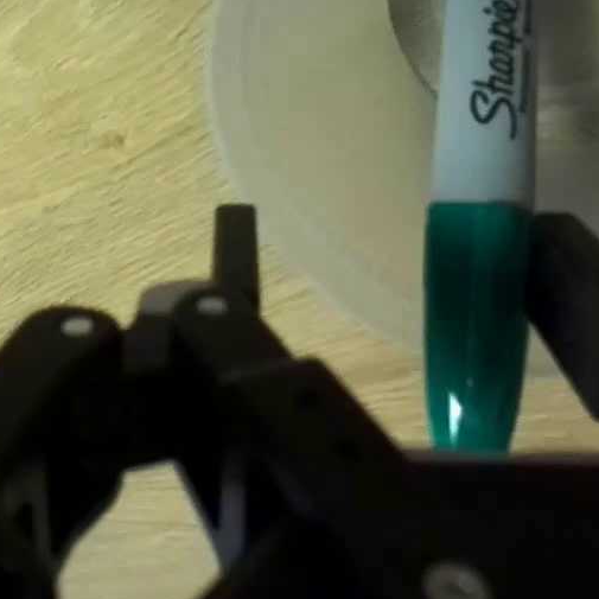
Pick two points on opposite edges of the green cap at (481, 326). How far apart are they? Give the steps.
Real span ≈ 1.8 cm
Edges: (426, 325), (527, 328)
Span in pixels = √((527 - 426)² + (328 - 325)²) = 101 px
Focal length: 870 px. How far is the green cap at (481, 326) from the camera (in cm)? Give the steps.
Distance from the camera = focal length × real span / span in pixels = 870 × 1.8 / 101 = 15.5 cm
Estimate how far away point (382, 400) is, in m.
0.302
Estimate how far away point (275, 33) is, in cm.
18.9
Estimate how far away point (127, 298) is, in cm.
34.4
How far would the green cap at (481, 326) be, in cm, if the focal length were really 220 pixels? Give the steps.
Distance from the camera = focal length × real span / span in pixels = 220 × 1.8 / 101 = 3.9 cm
